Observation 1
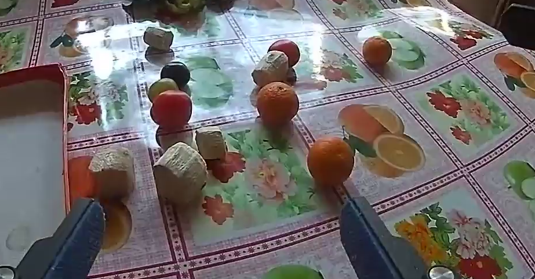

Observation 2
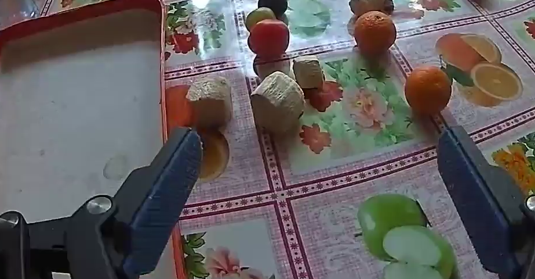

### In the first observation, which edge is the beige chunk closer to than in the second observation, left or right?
left

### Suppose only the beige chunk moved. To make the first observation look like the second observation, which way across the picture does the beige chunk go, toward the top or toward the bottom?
toward the top

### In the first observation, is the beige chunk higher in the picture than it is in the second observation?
no

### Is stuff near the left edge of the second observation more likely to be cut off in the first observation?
yes

